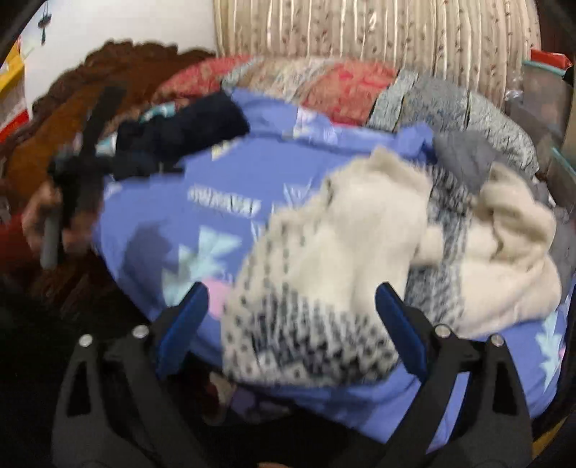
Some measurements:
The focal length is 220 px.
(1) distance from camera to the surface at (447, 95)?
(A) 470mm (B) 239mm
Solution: (A)
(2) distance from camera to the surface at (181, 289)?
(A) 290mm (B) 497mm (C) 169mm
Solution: (A)
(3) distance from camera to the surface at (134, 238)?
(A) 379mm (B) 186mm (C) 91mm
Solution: (A)
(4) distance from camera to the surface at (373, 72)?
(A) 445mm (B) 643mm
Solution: (B)
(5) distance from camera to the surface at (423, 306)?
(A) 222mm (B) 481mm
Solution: (A)
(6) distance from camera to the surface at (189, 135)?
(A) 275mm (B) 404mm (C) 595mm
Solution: (C)
